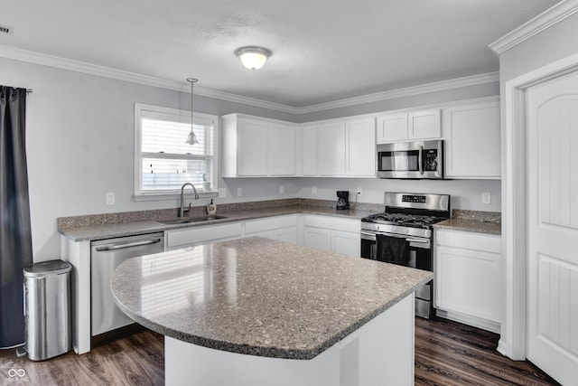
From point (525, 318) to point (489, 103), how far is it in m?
1.91

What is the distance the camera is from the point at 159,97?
12.4 ft

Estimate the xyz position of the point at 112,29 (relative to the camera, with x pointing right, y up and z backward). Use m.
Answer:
(-1.26, 1.16, -2.47)

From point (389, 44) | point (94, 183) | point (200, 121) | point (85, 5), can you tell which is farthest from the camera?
point (200, 121)

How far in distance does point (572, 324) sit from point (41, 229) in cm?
408

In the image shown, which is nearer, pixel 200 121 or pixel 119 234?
pixel 119 234

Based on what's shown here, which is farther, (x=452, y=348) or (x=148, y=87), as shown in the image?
(x=148, y=87)

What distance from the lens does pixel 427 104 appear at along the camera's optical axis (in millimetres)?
4000

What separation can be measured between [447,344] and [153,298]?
8.29 feet

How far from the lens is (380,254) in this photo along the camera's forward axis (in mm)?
3643

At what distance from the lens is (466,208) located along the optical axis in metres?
3.74

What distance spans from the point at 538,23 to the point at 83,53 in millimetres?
3458

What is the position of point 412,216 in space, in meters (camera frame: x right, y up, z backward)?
(1.40, -0.27, -3.94)

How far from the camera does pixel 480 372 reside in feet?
8.00

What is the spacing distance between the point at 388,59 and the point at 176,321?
2850 mm

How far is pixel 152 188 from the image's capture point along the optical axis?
381 cm

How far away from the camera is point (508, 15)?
2.26 metres

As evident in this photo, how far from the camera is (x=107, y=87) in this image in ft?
11.1

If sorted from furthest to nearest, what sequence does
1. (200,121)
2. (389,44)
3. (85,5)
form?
(200,121), (389,44), (85,5)

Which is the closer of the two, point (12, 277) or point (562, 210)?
point (562, 210)

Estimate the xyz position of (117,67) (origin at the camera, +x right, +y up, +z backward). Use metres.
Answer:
(-1.63, 1.19, -3.30)

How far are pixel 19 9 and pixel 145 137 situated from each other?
166 centimetres

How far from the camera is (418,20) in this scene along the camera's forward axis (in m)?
2.34
